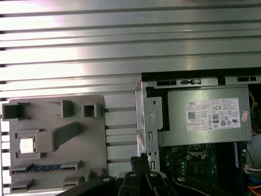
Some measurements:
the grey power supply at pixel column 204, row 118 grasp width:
7.7 cm
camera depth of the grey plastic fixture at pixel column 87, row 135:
37.3 cm
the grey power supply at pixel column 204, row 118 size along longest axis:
11.3 cm
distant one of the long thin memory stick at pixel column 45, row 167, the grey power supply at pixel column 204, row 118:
the long thin memory stick
